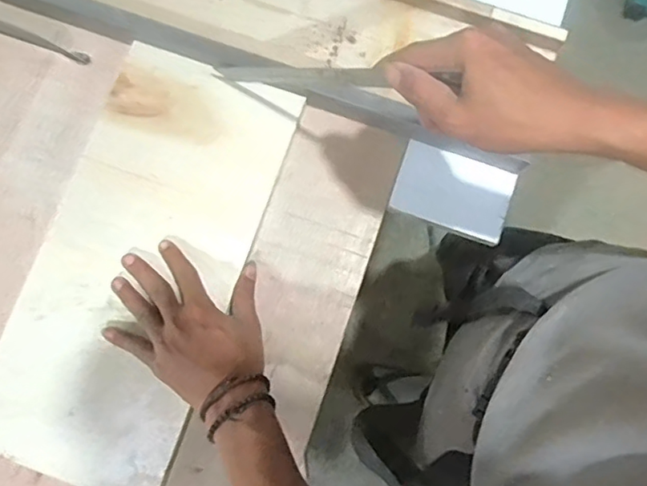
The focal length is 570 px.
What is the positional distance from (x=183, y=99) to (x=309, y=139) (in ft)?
0.456

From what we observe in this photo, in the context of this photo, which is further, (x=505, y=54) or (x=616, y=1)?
(x=616, y=1)

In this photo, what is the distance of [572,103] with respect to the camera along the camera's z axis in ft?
1.106

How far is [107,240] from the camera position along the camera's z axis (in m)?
0.568

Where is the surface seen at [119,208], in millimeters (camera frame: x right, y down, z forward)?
(-204, -34, 575)

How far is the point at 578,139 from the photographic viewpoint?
1.121 ft

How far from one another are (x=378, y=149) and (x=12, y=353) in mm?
413

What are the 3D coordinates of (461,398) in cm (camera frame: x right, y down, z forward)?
(11.0, 12.4, 46.3)

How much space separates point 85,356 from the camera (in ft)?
1.813

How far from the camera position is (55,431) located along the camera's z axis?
21.23 inches

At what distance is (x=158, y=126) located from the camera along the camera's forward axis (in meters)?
0.595

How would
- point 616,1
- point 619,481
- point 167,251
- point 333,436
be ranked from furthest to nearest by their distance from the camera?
point 616,1
point 333,436
point 167,251
point 619,481

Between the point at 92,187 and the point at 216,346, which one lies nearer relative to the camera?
the point at 216,346

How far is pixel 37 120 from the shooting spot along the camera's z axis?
1.974ft

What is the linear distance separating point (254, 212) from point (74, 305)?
0.641 ft

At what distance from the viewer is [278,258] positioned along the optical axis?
0.586 metres

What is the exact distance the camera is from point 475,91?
13.94 inches

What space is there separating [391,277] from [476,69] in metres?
1.172

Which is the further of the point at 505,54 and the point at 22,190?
the point at 22,190

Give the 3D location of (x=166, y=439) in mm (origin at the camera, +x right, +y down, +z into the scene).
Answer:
(-147, 184, 549)

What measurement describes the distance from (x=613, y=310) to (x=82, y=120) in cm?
52.9

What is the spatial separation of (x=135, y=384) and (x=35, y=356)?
0.325 feet

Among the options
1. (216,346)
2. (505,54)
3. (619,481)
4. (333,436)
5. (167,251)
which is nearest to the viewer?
(619,481)
